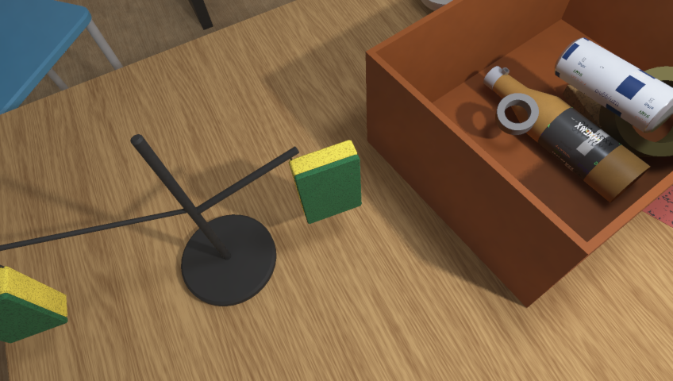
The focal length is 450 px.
what is distance of the spot at (440, 15) to the camera

52.6 centimeters.

how far between the spot at (440, 15) and the sponge at (328, 181)

24.3 centimeters.

Estimate the camera's range to the sponge at (328, 181).

45.6 centimeters.

